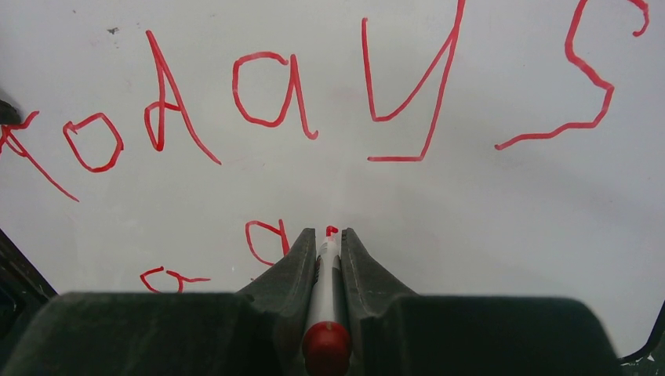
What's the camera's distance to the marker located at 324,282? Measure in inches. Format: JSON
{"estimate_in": 3.7}
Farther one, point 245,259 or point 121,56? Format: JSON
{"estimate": "point 245,259"}
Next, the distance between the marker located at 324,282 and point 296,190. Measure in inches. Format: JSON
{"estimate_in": 3.7}
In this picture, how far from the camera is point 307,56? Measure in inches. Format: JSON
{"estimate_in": 5.8}
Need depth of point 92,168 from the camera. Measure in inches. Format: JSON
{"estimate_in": 7.5}
